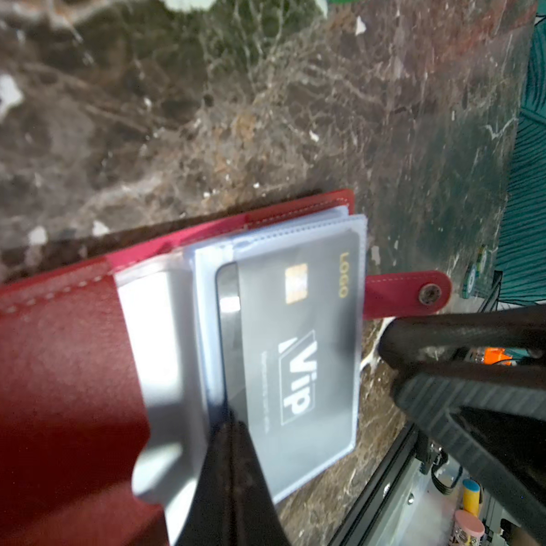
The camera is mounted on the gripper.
The dull metal snap at column 429, row 294 is positioned to the gripper's right.
